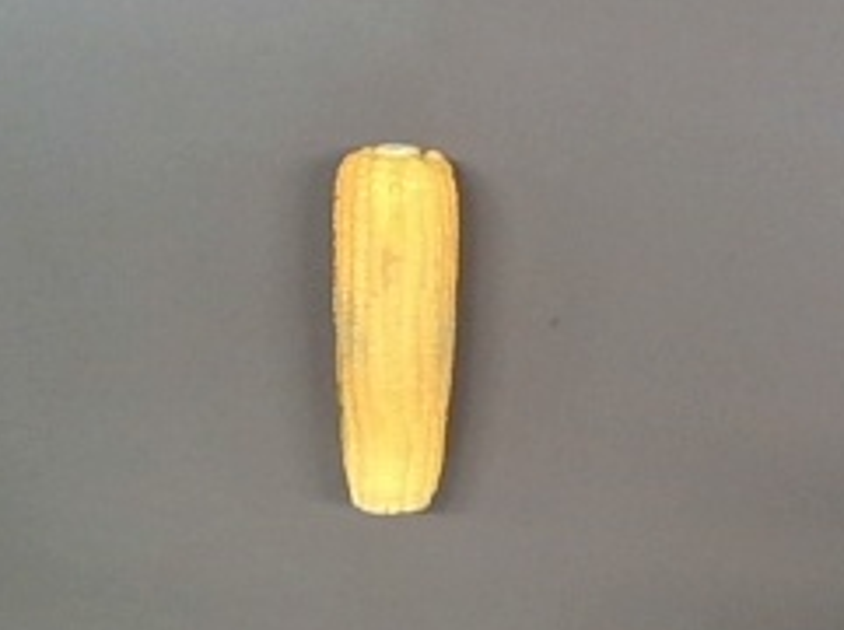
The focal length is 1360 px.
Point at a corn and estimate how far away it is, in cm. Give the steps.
Pixel: (397, 187)
Opposite edges: (395, 145), (395, 512)
Size in the image = 512 - 145 = 367 px
Actual size ≈ 15.5 cm
Depth = focal length × actual size / size in the image = 1360 × 15.5 / 367 = 57.4 cm
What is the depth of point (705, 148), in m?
0.597
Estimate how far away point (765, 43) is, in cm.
59.3
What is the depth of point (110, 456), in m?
0.599
